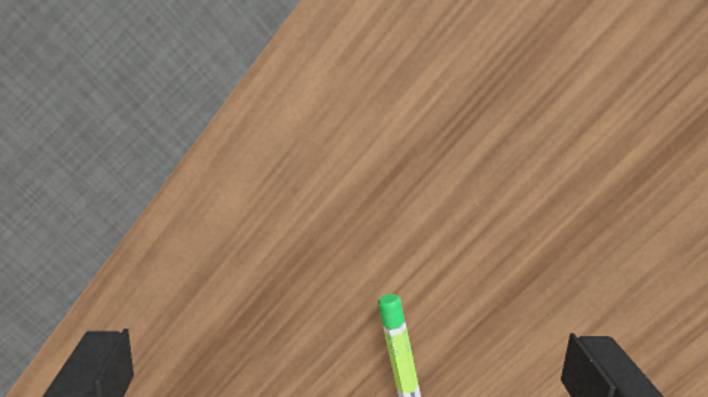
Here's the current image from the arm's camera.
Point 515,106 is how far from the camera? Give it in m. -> 0.220 metres.
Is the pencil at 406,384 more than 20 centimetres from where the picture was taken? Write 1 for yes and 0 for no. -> 1
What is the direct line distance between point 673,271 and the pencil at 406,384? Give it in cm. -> 12.0 centimetres.
